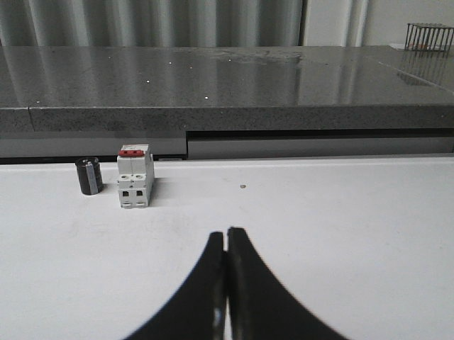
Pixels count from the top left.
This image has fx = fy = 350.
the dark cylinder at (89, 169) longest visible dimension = 5.2 cm
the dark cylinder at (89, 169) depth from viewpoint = 47.4 cm
